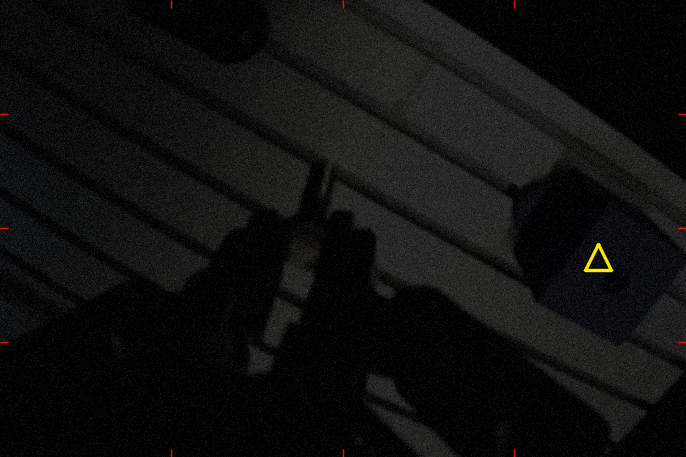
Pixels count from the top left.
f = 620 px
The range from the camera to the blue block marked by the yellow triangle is 0.355 m.
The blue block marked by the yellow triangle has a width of 0.078 m.
